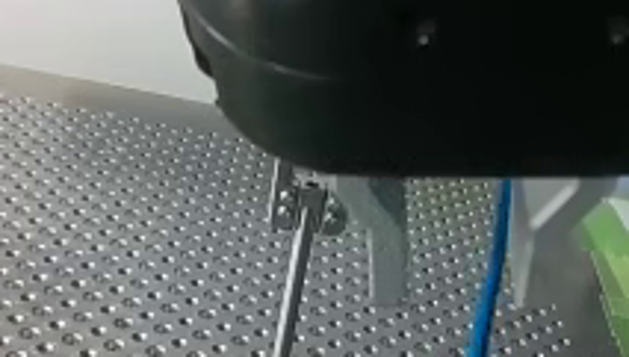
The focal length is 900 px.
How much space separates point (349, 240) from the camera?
0.59 metres

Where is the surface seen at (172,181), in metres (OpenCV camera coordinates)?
(-0.097, 0.003, 0.628)

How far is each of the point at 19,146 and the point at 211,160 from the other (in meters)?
0.13

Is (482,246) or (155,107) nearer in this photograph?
(482,246)

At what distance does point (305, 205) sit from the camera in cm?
36.4

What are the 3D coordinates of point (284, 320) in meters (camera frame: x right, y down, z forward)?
(-0.013, 0.062, 0.388)

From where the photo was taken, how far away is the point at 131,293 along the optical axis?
0.49 metres

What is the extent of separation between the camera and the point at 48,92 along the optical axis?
2.403ft

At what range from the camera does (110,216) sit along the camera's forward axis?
568 mm

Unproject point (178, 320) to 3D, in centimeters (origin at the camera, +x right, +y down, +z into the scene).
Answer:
(-7.2, 7.5, 47.9)

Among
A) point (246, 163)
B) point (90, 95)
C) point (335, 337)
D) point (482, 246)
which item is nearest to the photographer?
point (335, 337)

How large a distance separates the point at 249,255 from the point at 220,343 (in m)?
0.10

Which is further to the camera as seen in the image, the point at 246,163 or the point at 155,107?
the point at 155,107

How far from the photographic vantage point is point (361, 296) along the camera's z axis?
0.53 m

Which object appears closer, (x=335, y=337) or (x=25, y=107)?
(x=335, y=337)

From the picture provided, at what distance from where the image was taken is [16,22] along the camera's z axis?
122.3 cm

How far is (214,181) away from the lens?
64.0 cm

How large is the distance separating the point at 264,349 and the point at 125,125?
0.29 meters

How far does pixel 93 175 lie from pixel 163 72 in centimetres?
64.4

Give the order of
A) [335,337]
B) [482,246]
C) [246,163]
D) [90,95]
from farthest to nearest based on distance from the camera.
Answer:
[90,95] > [246,163] > [482,246] > [335,337]

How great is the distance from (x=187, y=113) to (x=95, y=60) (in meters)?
0.54

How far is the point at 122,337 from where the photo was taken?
455mm

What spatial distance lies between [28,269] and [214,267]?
10.1 cm
